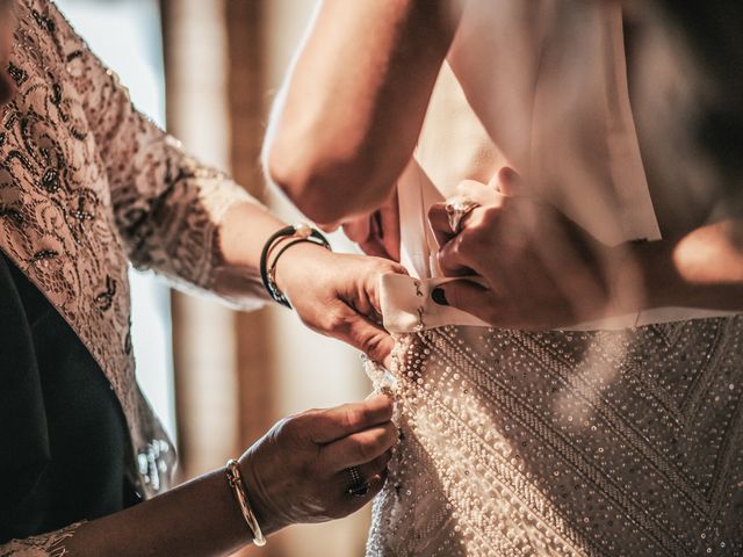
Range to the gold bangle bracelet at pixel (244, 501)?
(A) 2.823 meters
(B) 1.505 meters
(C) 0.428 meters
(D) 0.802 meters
D
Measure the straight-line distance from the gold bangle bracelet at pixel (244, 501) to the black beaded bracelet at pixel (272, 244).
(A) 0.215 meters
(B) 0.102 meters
A
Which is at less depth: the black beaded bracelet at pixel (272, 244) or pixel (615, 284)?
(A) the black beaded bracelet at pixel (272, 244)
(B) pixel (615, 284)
B
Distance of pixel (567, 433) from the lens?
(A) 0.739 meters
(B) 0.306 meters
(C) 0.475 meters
A
